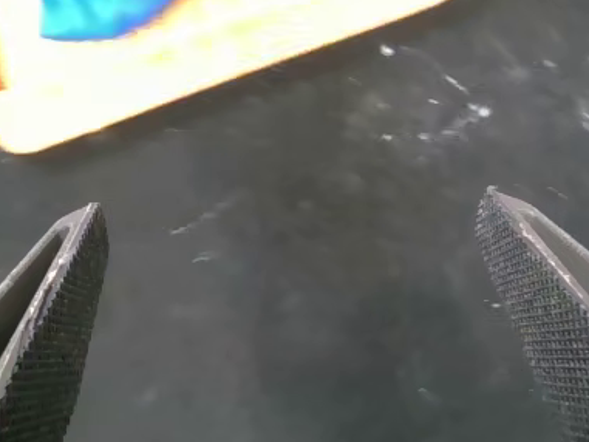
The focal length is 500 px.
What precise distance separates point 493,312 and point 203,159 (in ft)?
0.768

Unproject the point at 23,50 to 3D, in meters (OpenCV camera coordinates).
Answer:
(-0.225, -0.142, 0.398)

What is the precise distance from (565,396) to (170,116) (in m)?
0.353

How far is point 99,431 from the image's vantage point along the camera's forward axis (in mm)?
316

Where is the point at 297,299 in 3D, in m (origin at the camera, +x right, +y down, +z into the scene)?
(0.002, 0.054, 0.348)

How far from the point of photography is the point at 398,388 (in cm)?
33.0

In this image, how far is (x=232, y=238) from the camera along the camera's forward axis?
1.184ft

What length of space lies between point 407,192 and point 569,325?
0.287 metres

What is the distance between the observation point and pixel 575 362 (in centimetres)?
9.1

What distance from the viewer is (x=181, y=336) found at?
337mm

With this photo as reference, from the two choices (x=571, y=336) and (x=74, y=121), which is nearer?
(x=571, y=336)

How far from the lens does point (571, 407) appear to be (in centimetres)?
9.3

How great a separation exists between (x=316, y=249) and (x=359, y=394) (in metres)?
0.102

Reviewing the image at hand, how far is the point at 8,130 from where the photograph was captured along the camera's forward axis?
0.350 m

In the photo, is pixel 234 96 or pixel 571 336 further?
pixel 234 96

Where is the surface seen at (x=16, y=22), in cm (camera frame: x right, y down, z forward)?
(-23.6, -16.9, 40.6)

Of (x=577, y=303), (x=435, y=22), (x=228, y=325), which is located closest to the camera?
(x=577, y=303)

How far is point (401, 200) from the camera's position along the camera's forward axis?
37.3cm

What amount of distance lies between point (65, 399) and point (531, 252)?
96mm

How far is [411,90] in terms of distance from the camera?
0.403 metres

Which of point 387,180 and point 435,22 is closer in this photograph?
point 387,180

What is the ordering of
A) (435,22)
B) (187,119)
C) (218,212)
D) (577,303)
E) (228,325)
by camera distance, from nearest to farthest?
(577,303)
(228,325)
(218,212)
(187,119)
(435,22)

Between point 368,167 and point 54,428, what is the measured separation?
32.0 cm
